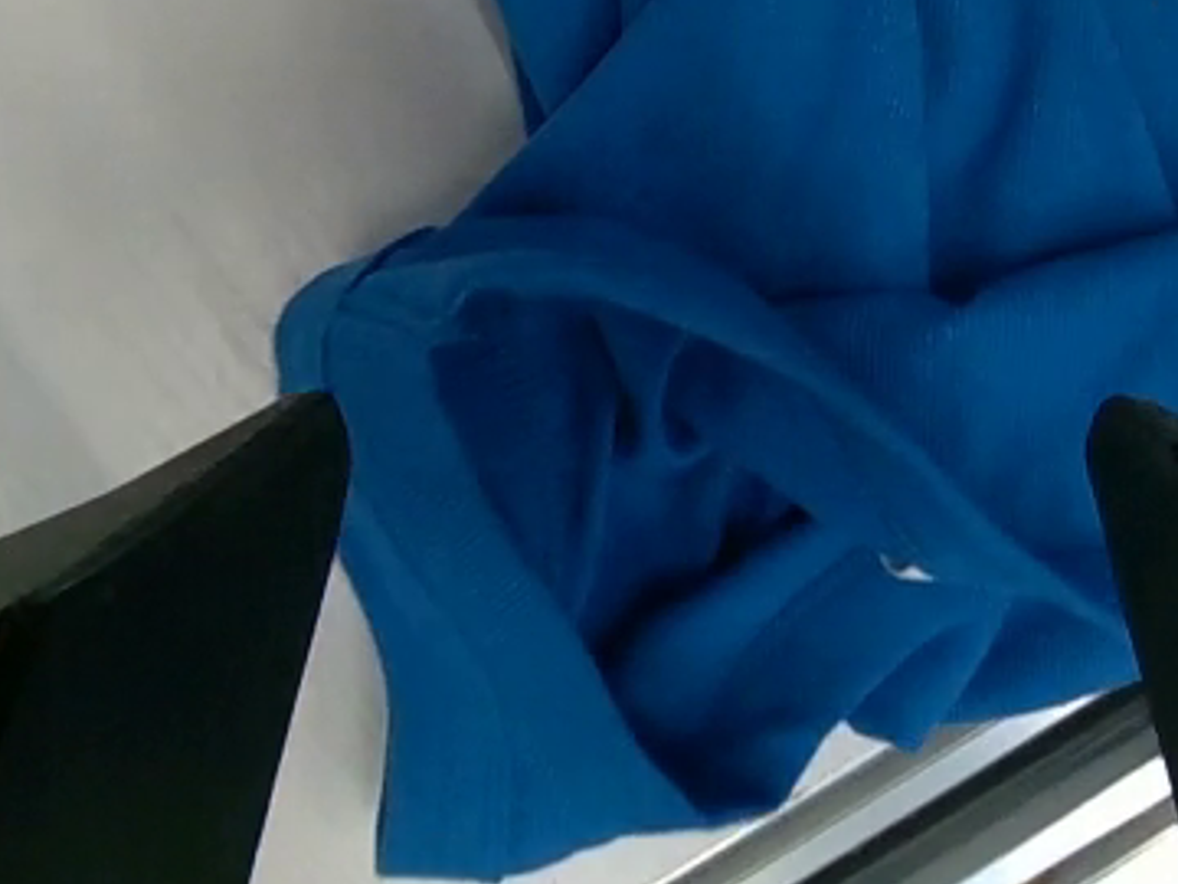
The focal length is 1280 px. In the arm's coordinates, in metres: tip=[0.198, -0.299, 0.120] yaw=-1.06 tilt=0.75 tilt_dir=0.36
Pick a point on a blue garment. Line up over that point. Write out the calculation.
Blue garment: at (839, 132)
Going straight down, the gripper lands at: (667, 327)
Offset right in the image ≈ 0.031 m
Offset up in the image ≈ 0.034 m
Image right, in the arm's axes = (cos(yaw), sin(yaw)) = (cos(-1.06), sin(-1.06)) = (0.489, -0.872)
Image up, in the arm's axes = (-sin(yaw), cos(yaw)) = (0.872, 0.489)
Move = offset right × image right + offset up × image up = 0.031 × (0.489, -0.872) + 0.034 × (0.872, 0.489) = (0.045, -0.010) m
Goal = tip + move = (0.198, -0.299) + (0.045, -0.010) = (0.243, -0.309) m
Distance to move = √(0.045² + (-0.010)²) = 0.046 m
Lined up before the move (within 0.02 m)? 0.046 ≥ 0.02, so no
